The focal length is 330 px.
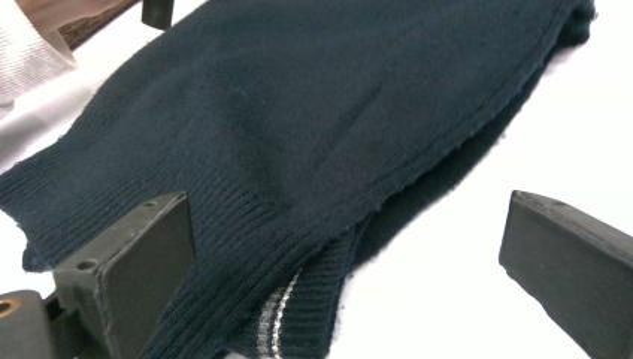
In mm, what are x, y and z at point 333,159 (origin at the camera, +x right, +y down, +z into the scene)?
(8, -9, 149)

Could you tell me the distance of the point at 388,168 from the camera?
0.450 feet

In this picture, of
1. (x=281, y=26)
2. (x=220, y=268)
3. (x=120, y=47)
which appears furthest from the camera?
(x=120, y=47)

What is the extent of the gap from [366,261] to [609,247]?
0.258ft

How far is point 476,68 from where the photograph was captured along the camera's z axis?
152mm

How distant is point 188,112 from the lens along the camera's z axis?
0.185 metres

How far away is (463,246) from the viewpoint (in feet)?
0.398

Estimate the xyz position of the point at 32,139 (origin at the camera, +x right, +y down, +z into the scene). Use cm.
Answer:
(-22.3, -3.1, 25.3)

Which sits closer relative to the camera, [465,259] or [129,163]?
[465,259]

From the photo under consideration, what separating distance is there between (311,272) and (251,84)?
0.405ft

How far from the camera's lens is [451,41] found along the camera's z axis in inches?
6.57

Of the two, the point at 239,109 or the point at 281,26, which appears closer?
the point at 239,109

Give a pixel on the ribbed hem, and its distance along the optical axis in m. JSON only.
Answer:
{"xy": [247, 247], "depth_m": 0.128}

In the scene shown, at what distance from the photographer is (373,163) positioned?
14.0cm

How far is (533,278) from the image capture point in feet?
0.254

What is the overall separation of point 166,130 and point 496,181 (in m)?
0.168

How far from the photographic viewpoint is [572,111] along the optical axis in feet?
0.460
